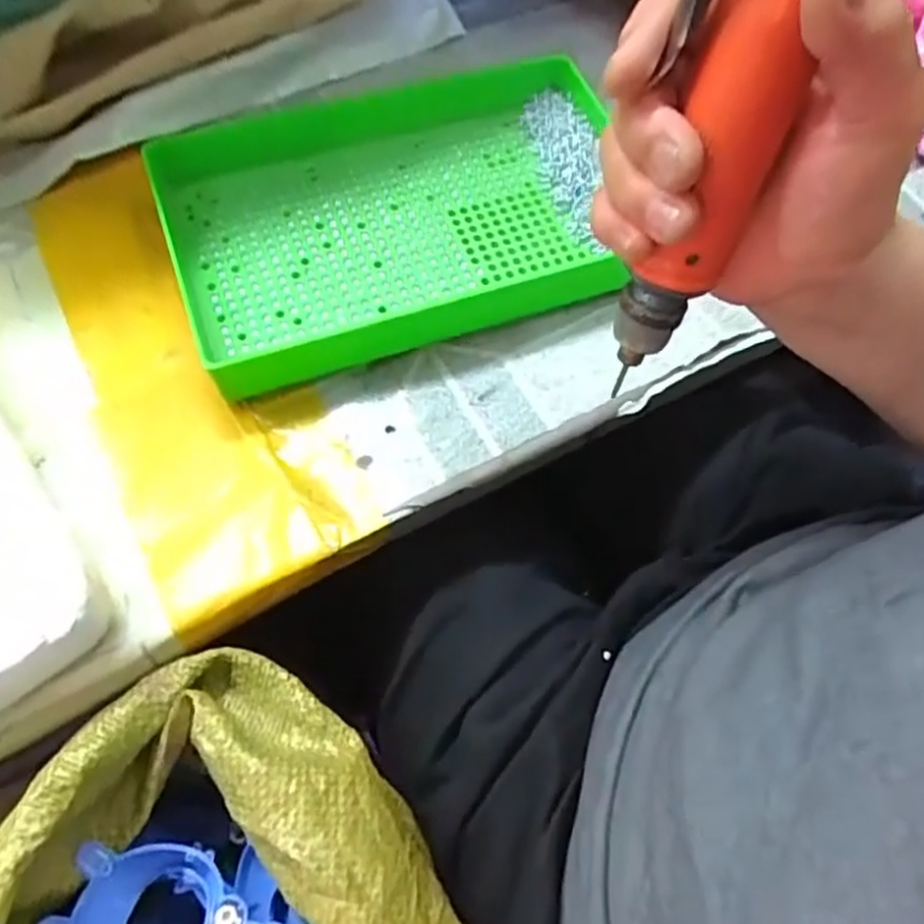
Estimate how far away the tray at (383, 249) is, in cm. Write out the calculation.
Opposite edges: (165, 243), (606, 121)
Real span ≈ 24.4 cm
Span in the image = √((606 - 165)² + (243 - 121)²) = 458 px
Focal length ≈ 750 px
Depth = focal length × real span / span in the image = 750 × 24.4 / 458 = 40.0 cm
